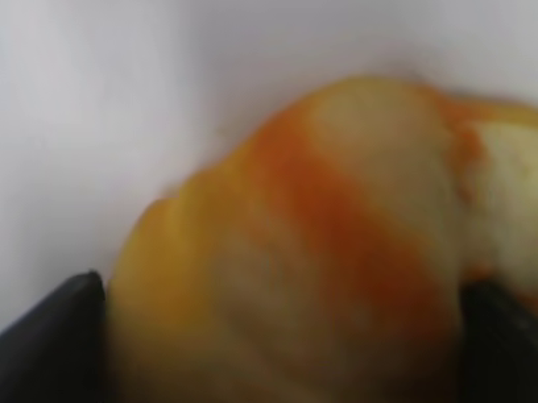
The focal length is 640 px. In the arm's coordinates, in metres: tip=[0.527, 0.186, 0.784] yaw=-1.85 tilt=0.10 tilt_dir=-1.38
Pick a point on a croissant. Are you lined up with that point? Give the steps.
Croissant: pixel (343, 188)
Where the gripper would land: (279, 330)
Offset right in the picture: about 0.009 m
Offset up in the picture: about 0.032 m
Picture right, in the arm's axes = (cos(yaw), sin(yaw)) = (cos(-1.85), sin(-1.85)) = (-0.276, -0.961)
Picture up, in the arm's axes = (-sin(yaw), cos(yaw)) = (0.961, -0.276)
Move = offset right * picture right + offset up * picture up = 0.009 * (-0.276, -0.961) + 0.032 * (0.961, -0.276) = (0.028, -0.017) m
Goal = tip + move = (0.527, 0.186) + (0.028, -0.017) = (0.555, 0.169) m
Distance to move = sqrt(0.028^2 + (-0.017)^2) = 0.033 m
Lined up (within 0.02 m)? 0.033 >= 0.02, so no
